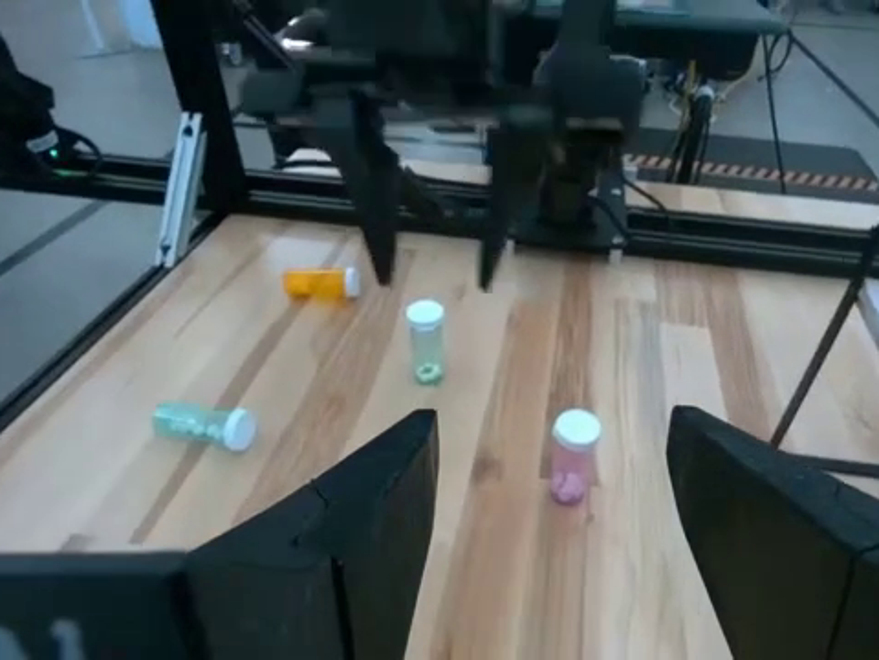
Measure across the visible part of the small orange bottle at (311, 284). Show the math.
True size ≈ 6.8 cm
Opposite edges: (282, 284), (359, 284)
Apparent size = 359 - 282 = 77 px
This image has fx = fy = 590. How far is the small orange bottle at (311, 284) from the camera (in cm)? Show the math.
Distance from the camera = focal length * true size / apparent size = 590 * 6.8 / 77 = 52.1 cm
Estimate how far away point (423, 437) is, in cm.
9.1
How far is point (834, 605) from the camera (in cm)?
6.1
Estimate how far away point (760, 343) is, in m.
0.50
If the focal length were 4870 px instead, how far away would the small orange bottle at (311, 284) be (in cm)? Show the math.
Distance from the camera = focal length * true size / apparent size = 4870 * 6.8 / 77 = 430.1 cm
